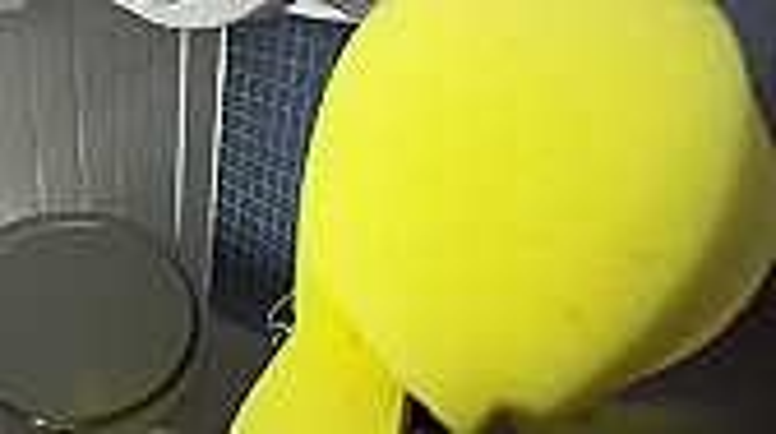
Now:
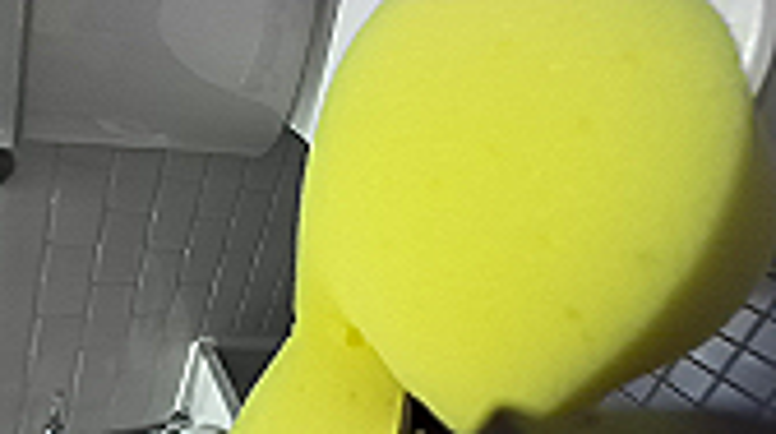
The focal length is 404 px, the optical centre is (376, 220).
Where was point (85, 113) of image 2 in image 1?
out of view
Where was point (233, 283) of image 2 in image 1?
[63, 177]
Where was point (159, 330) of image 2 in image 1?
out of view
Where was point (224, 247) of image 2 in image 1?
[33, 133]
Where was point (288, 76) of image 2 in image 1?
out of view
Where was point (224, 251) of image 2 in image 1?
[35, 139]
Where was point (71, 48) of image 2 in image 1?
out of view
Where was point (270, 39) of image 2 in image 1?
out of view
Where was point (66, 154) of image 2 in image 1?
out of view
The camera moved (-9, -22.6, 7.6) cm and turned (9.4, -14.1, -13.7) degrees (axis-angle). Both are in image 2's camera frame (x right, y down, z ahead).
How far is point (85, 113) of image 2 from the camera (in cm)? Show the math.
Match in image 1: out of view, so can't triangulate
Depth by eye: about 52.8 cm
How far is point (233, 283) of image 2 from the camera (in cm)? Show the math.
Match in image 1: (63, 177)
Lens distortion: small
With the camera's turn undone = (63, 177) rotated by (-9.4, 14.1, 13.7) degrees = (210, 193)
Parallax in y = 193 - 283 = -90 px
Pixels from centre = 193 - 220 = -27 px
Depth = (focal length * move down - pixels from centre * move ahead) / parallax = (404 * (-22.6) - (-27) * 7.6) / (-90) = (-9130.4 - (-205.2)) / (-90) = -8925.2 / (-90) = 99.2 cm
